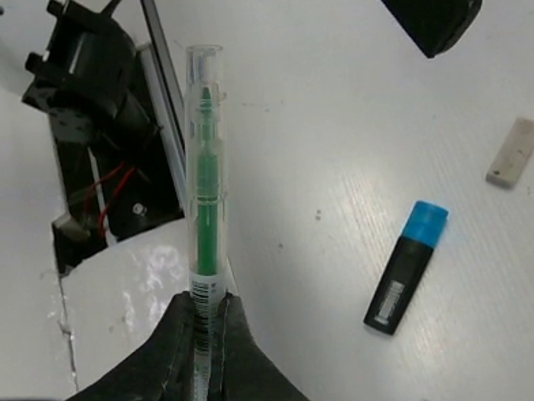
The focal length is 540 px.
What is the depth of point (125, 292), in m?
0.469
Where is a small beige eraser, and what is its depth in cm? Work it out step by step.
Position in the image: (521, 142)
Edge pixels: (497, 185), (532, 121)
Span in the image = √((532 − 497)² + (185 − 121)²) = 73 px
Physical span ≈ 5.8 cm
Depth = focal length × physical span ÷ span in the image = 540 × 5.8 ÷ 73 = 42.9 cm
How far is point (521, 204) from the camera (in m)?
0.401
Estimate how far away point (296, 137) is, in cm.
47.3
